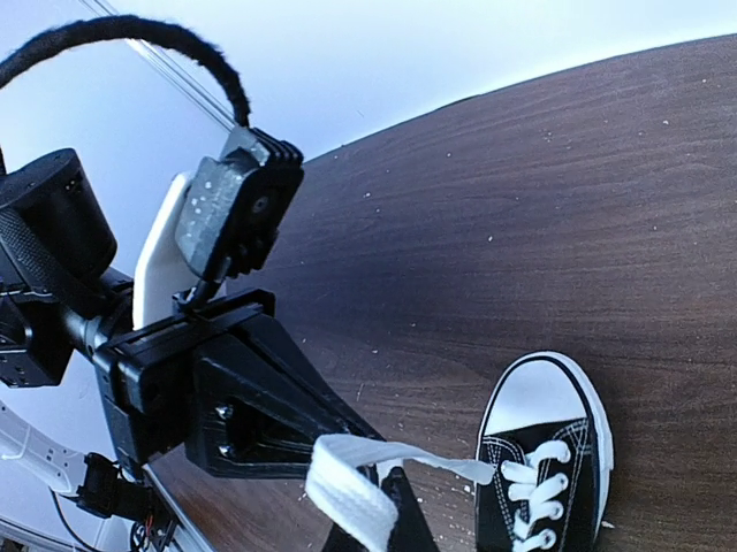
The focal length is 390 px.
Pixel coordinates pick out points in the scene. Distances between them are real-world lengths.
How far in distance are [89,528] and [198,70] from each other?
99.6cm

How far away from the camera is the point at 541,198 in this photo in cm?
35.5

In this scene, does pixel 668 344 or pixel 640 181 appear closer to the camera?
pixel 668 344

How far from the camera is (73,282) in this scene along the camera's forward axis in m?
0.149

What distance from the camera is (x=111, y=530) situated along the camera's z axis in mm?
520

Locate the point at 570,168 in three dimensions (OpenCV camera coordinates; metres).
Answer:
(0.198, -0.106, 0.350)

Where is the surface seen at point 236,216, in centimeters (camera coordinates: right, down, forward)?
(-4.5, -1.9, 12.1)

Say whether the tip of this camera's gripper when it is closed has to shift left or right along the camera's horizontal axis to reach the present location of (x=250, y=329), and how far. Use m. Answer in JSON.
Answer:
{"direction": "left", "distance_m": 0.053}

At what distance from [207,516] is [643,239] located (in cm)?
55.6

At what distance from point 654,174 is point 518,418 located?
0.821ft

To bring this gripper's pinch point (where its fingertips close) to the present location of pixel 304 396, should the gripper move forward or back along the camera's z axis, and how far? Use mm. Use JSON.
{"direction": "forward", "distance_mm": 48}

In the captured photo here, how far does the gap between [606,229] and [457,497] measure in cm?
24.5

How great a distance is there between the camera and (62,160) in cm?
14.4

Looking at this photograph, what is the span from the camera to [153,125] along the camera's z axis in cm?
70.6

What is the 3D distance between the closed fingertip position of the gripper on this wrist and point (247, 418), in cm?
8.0

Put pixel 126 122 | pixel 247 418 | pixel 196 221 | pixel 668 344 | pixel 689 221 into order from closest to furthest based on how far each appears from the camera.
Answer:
pixel 196 221 → pixel 247 418 → pixel 668 344 → pixel 689 221 → pixel 126 122

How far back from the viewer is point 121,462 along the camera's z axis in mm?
129

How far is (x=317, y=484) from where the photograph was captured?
7.7 cm

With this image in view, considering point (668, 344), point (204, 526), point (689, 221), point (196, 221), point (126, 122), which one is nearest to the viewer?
point (196, 221)

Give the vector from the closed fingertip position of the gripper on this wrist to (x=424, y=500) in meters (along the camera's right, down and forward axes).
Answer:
(0.036, 0.118, 0.169)

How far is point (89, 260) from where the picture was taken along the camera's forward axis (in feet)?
0.507

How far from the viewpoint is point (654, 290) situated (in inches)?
9.21

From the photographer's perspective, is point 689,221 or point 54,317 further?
point 689,221

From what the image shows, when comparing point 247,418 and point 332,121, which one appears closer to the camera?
point 247,418

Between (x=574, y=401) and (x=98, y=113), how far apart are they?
892 millimetres

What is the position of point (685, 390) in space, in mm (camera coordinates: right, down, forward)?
(197, 74, 185)

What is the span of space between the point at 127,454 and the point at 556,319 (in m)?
0.290
